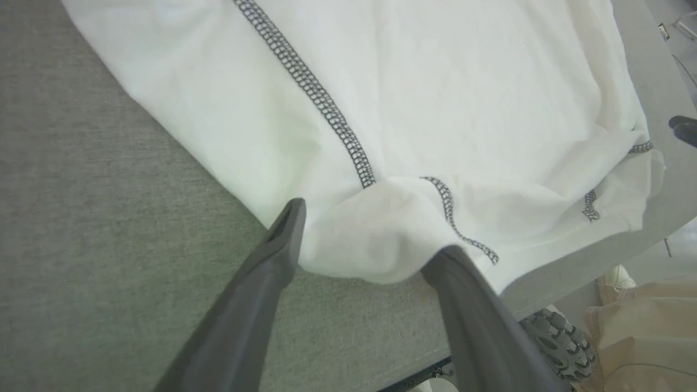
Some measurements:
**Question:** Camera distance of point [607, 170]? Measure in mm. Just the number.
**Answer:** 183

**Question:** Can you tell how far the garment at [381, 109] is from the camera? Measure in mm. Just the number.
**Answer:** 147

